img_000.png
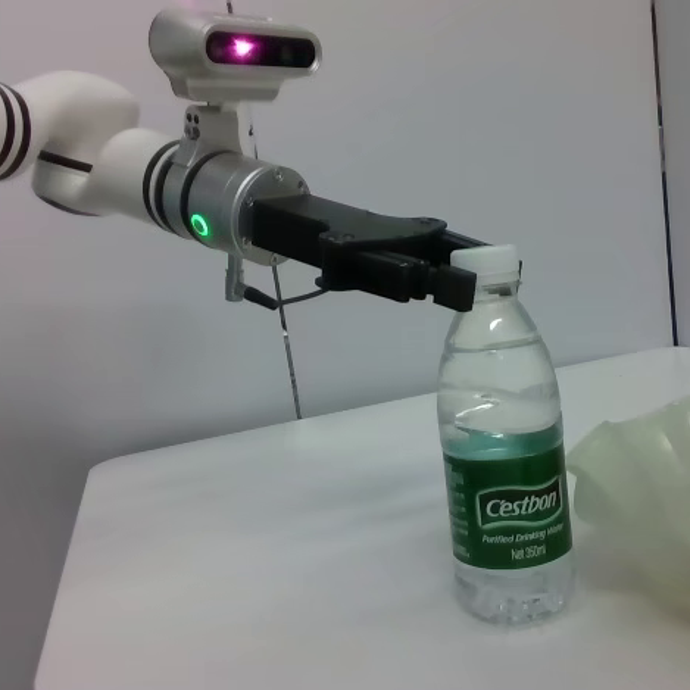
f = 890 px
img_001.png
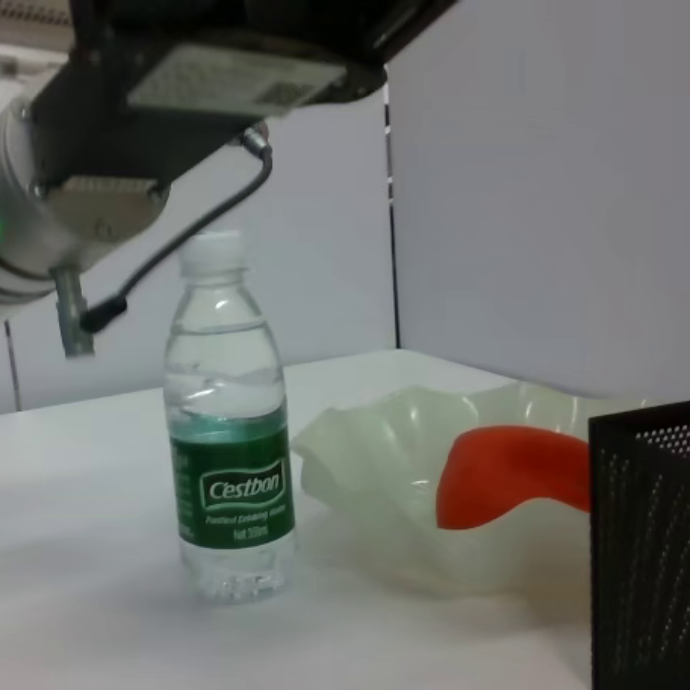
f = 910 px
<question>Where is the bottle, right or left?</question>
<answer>Left</answer>
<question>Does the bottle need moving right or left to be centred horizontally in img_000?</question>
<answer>Left</answer>
